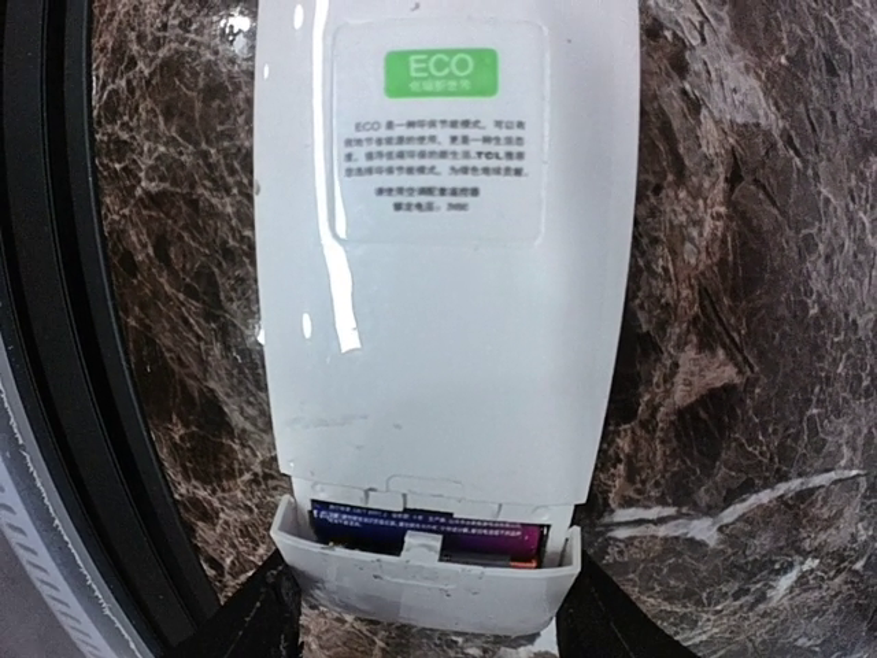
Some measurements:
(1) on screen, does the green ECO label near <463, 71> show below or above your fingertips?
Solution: Above.
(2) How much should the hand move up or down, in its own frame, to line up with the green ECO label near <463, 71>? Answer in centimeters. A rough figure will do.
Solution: Up by 9 centimeters.
